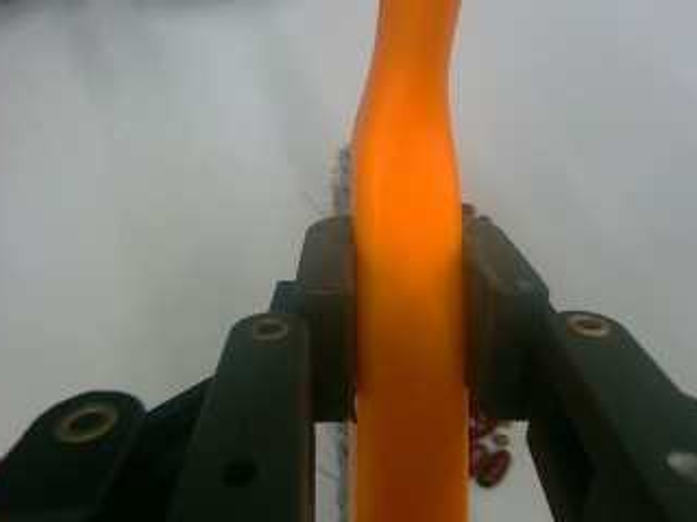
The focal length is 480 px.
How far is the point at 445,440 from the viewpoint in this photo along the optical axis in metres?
0.085

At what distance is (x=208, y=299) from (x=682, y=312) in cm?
19.7

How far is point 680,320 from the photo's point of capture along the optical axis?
0.182 meters

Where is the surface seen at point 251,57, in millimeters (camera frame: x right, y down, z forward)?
(-50, -106, 247)

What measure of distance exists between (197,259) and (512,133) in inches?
6.12

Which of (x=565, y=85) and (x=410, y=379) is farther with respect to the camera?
(x=565, y=85)

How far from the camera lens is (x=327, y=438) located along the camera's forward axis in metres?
0.187

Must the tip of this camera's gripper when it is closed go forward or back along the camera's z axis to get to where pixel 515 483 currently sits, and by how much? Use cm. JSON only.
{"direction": "forward", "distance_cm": 6.2}

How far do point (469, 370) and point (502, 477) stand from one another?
0.376ft

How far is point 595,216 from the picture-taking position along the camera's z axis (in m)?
0.199

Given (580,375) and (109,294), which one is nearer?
(580,375)

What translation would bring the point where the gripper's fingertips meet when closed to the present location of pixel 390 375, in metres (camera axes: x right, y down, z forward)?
(-0.005, 0.014, -0.027)

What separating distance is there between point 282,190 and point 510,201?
0.104 metres

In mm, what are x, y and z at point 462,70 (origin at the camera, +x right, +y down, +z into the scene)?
(56, -93, 228)

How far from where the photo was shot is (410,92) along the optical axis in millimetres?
75

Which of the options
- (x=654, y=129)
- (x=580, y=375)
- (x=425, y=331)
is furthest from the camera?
(x=654, y=129)

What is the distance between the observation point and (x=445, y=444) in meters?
0.085

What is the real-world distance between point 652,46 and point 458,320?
21.5cm

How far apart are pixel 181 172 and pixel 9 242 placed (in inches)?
3.52

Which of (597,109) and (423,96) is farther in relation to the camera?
(597,109)

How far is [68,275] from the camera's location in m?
0.224

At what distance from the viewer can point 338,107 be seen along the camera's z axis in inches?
9.10

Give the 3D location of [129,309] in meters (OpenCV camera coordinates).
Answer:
(-0.098, 0.022, 0.215)

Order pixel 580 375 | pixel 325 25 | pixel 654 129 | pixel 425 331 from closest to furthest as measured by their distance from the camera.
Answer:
1. pixel 580 375
2. pixel 425 331
3. pixel 654 129
4. pixel 325 25

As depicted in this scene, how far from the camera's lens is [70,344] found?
0.699 feet

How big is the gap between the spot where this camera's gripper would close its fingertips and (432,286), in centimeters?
3.2

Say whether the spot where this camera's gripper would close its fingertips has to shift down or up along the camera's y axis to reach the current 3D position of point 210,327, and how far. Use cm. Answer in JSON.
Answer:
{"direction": "down", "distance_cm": 2.2}
